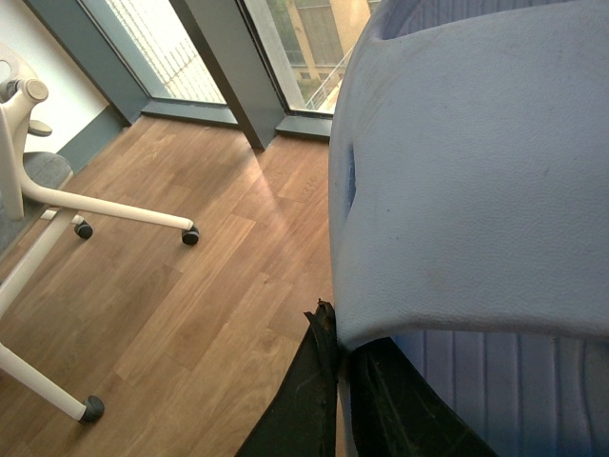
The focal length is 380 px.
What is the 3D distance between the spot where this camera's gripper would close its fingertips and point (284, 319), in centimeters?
76.0

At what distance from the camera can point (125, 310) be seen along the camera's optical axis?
3.408 ft

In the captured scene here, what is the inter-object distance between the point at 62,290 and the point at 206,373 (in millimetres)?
659

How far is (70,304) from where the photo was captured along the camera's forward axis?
113.2cm

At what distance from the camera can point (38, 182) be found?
0.852 metres

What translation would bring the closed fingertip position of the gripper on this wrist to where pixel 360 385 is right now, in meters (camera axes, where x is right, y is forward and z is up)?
(0.002, -0.028, -0.008)

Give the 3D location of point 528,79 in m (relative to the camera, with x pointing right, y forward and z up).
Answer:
(0.041, 0.069, 0.028)

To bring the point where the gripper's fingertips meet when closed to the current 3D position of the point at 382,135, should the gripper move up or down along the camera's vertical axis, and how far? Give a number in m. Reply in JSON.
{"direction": "up", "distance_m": 0.043}

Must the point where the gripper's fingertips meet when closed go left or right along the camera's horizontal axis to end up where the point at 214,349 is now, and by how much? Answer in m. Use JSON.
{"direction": "left", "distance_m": 0.212}

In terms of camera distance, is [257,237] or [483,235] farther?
[257,237]

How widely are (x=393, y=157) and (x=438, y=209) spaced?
0.017 m

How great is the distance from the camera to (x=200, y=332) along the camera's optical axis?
90.6 centimetres

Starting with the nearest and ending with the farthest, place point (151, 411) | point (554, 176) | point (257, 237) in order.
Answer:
point (554, 176) → point (151, 411) → point (257, 237)

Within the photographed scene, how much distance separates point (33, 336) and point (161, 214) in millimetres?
536

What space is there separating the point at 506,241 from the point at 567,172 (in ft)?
0.048

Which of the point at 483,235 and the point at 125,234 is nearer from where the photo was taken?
the point at 483,235

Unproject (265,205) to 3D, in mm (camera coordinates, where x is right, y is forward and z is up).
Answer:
(-109, 1086, 82)

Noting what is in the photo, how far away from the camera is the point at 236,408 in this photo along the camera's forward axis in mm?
758

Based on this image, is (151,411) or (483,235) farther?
(151,411)

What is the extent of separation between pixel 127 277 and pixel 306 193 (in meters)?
0.586

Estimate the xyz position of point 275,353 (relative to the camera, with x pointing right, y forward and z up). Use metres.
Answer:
(-0.060, 0.799, -0.251)

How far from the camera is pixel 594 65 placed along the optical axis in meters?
0.065

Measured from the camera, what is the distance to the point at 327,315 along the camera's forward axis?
0.264 ft

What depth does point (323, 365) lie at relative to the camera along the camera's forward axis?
71mm

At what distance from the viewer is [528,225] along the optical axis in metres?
0.061

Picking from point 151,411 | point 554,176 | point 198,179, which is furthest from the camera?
point 198,179

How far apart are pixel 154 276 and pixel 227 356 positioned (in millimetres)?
384
